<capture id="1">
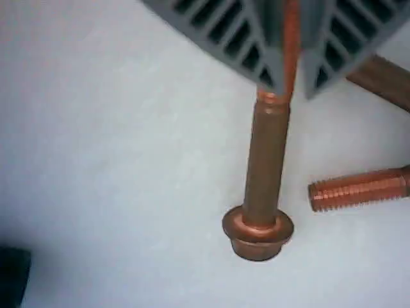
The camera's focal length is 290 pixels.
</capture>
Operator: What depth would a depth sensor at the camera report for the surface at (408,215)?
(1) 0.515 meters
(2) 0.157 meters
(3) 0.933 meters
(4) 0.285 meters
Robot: 2
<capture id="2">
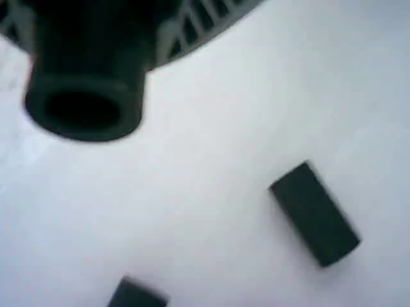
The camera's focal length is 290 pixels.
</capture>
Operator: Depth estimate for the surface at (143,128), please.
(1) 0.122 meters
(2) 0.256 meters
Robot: 2
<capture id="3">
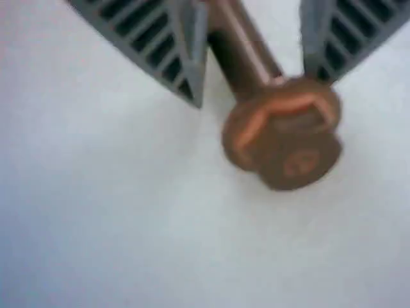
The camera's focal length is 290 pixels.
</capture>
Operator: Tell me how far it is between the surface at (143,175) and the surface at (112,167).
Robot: 0.015 meters
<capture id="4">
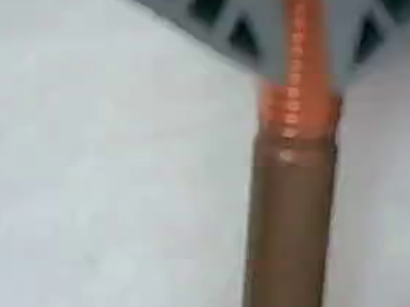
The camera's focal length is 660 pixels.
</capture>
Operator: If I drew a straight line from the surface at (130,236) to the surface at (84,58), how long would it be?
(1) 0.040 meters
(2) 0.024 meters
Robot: 1
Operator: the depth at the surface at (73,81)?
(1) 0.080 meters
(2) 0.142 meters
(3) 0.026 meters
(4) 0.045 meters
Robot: 2
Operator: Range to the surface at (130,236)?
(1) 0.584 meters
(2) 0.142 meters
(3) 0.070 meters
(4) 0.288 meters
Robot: 2
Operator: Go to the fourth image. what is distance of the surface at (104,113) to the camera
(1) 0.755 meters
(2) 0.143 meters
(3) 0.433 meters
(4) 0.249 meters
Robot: 2
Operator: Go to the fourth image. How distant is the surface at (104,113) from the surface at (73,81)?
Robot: 0.010 meters
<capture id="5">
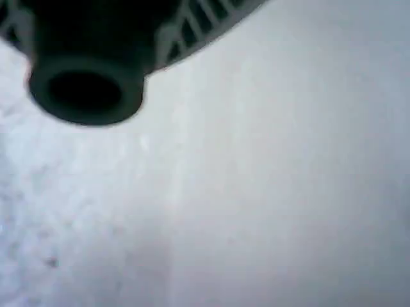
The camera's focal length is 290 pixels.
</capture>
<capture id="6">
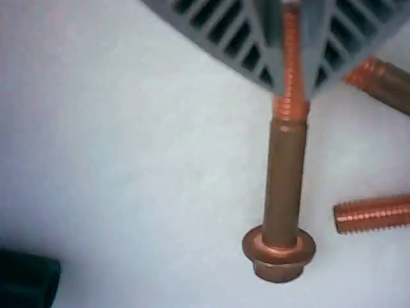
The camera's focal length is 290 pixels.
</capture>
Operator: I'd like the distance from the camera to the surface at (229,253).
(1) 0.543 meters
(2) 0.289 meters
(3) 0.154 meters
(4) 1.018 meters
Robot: 3
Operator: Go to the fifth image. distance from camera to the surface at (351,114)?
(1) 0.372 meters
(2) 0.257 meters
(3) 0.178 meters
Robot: 3
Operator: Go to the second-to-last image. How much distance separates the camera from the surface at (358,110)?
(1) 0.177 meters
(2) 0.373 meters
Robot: 1
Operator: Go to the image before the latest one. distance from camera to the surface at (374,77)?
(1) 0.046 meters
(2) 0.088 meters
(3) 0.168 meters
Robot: 3
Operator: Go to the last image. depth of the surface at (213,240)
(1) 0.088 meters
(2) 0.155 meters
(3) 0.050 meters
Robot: 2
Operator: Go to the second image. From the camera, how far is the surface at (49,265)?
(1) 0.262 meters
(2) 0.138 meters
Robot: 1
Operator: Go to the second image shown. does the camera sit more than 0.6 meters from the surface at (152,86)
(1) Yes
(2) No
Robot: 2
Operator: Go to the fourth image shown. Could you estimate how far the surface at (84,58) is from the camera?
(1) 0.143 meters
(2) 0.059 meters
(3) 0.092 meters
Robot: 1
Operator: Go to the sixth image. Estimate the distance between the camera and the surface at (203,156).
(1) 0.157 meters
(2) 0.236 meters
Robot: 1
